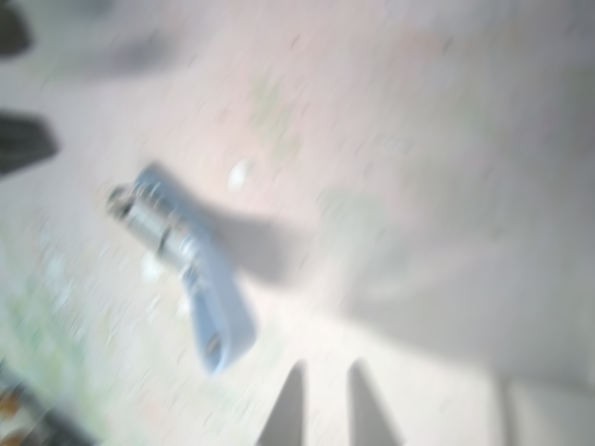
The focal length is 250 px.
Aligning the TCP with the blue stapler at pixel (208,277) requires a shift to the left.
